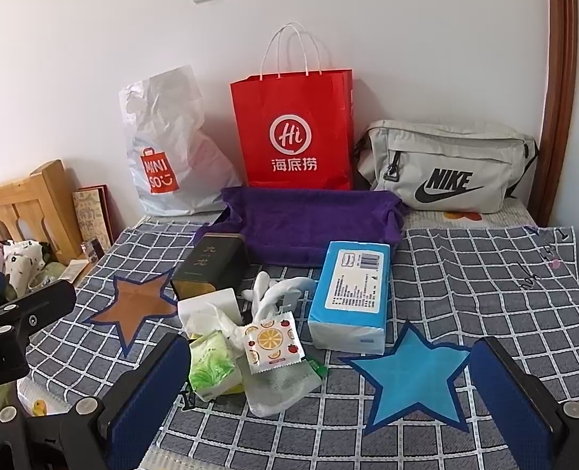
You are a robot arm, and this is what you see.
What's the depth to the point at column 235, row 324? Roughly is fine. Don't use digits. Thirty-nine centimetres.
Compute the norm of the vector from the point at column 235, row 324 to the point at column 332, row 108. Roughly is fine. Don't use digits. Forty-three centimetres.
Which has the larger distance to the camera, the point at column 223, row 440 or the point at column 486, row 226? The point at column 486, row 226.
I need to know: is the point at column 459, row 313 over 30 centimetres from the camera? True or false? True.
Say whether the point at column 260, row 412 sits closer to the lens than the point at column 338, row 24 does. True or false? True.
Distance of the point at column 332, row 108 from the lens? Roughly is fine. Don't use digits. Fifty-nine centimetres.
